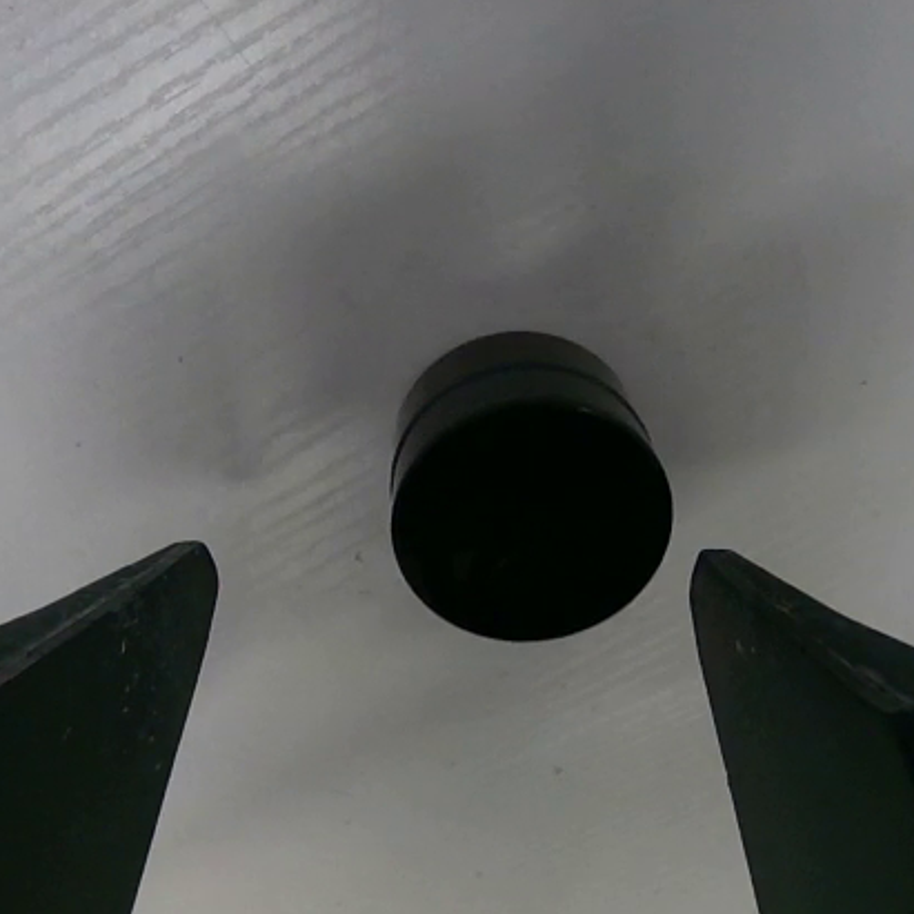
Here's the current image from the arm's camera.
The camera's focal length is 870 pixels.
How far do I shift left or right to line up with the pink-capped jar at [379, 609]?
not found
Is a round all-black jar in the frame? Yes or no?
yes
